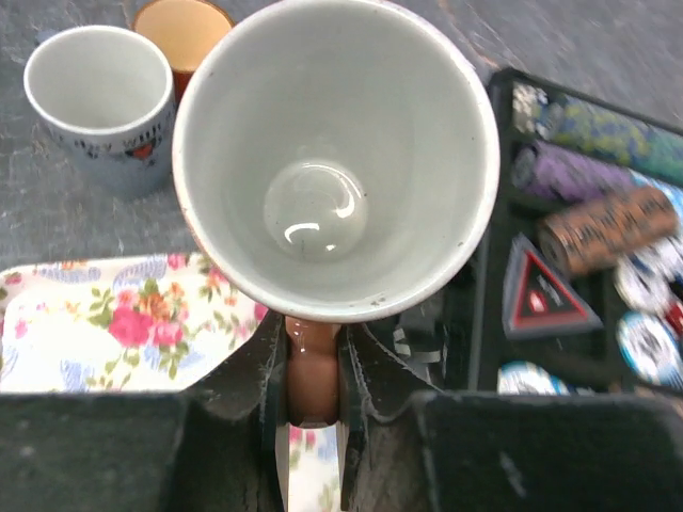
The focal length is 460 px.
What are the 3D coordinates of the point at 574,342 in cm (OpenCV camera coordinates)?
(14.0, 5.2, 28.2)

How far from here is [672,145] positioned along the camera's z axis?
1.129ft

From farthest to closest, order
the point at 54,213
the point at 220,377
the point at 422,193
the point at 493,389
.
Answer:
the point at 54,213 → the point at 493,389 → the point at 422,193 → the point at 220,377

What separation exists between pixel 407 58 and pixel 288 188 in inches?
2.09

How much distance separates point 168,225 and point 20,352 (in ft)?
0.357

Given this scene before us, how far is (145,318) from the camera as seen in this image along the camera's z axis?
26.5cm

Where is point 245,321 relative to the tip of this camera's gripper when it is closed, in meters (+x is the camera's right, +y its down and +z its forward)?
(-0.050, 0.023, 0.130)

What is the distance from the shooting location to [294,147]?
0.429 feet

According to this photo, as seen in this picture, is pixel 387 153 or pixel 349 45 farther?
pixel 387 153

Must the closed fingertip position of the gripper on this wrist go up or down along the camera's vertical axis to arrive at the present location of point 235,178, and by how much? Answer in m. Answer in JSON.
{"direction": "up", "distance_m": 0.037}

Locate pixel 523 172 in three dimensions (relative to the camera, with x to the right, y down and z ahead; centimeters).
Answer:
(12.1, -5.6, 31.4)

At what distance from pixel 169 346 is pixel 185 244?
6.6 cm

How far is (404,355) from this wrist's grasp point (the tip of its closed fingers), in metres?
0.141

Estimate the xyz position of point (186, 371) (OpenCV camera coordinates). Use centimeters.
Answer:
(-8.9, 6.6, 26.0)

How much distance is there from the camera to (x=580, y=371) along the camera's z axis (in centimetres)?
27.3

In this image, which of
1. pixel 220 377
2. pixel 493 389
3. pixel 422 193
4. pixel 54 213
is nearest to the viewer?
pixel 220 377

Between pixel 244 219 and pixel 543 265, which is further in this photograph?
pixel 543 265

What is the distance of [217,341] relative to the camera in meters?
0.271

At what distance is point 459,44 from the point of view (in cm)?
42.6

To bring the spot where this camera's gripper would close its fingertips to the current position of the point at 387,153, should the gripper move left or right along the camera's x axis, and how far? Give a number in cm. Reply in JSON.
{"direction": "right", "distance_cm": 2.1}

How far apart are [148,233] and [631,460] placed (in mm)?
295

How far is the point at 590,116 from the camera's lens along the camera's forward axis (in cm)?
34.0

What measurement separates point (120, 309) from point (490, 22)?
0.417 meters

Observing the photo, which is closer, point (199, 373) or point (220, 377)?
point (220, 377)

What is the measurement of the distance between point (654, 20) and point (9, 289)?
2.161 feet

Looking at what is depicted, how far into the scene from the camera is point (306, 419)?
4.28 inches

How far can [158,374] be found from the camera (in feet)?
0.837
